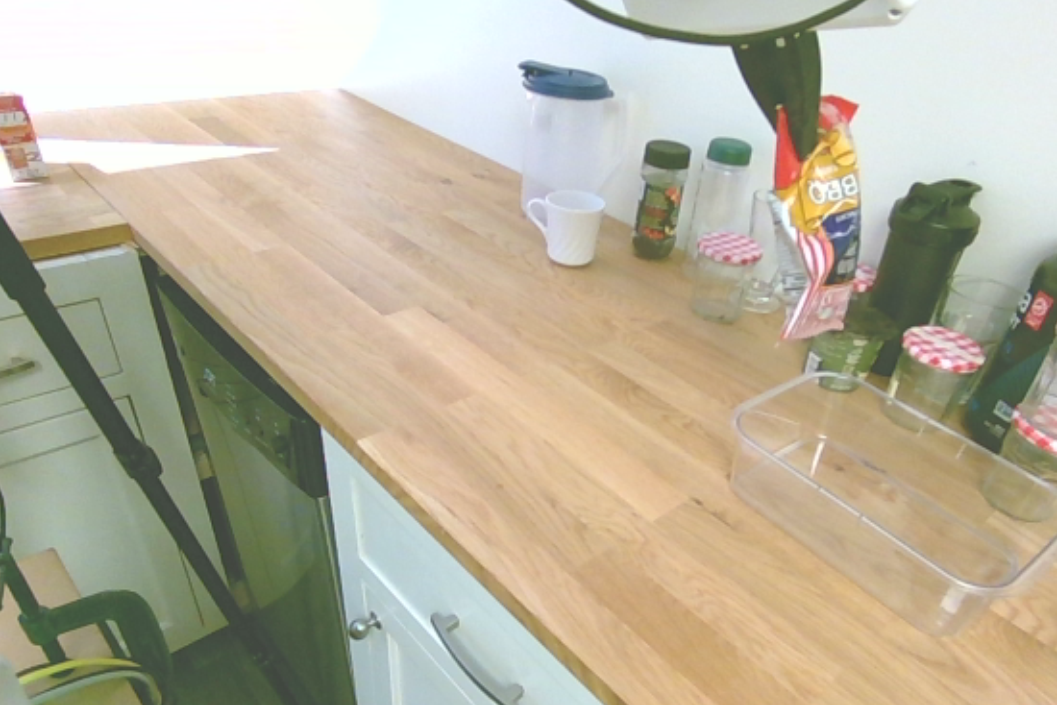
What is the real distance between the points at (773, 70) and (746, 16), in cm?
4.1
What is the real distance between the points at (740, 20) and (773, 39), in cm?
2.3
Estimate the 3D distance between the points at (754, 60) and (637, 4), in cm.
8.9
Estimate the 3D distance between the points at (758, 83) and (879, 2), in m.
0.12
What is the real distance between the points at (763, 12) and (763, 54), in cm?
3.7
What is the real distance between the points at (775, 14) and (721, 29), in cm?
4.5
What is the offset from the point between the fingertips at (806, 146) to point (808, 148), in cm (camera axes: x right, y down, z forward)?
-0.3, 0.6, -1.3
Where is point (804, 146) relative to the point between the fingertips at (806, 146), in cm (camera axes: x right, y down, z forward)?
-0.6, 0.6, -1.4
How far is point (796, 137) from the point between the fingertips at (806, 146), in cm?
2.0
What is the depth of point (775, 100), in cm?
49.5
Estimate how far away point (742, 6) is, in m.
0.44
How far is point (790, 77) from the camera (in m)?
0.47
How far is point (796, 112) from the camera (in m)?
0.49
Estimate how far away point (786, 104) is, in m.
0.49
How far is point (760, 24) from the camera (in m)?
0.45
